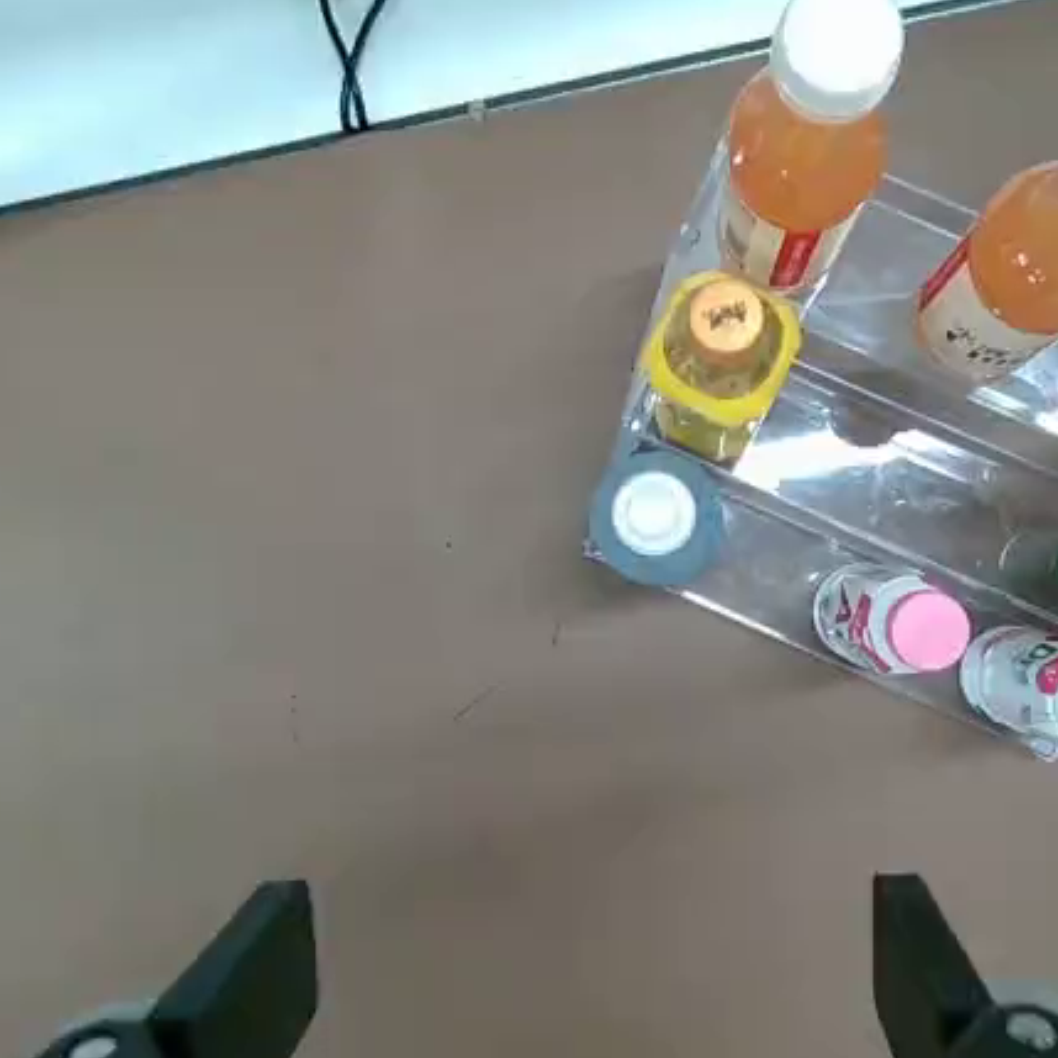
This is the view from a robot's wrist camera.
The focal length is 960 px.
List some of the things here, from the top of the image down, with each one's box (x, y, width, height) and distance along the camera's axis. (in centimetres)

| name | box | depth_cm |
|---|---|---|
| yellow bottle | [641, 271, 161, 193] | 36.5 |
| blue bottle | [589, 449, 134, 138] | 45.5 |
| pink-capped bottle | [814, 562, 158, 114] | 49.3 |

